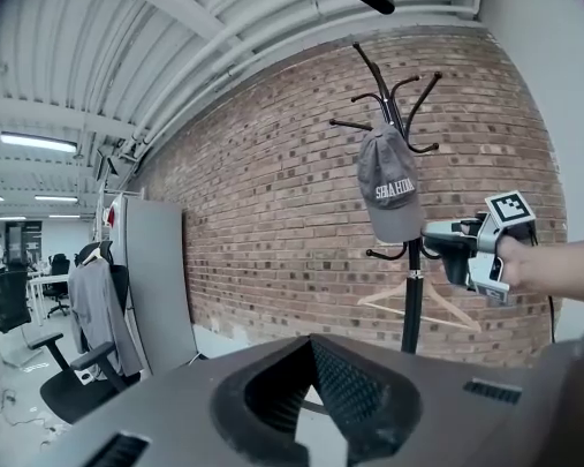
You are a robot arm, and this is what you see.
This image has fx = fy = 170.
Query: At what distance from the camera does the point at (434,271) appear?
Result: 59.7 cm
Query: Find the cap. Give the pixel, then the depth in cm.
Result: (388,190), 34.7 cm
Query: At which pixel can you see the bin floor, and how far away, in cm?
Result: I'd need a view that shows the bin floor, and this one doesn't.
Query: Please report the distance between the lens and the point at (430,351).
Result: 55.8 cm
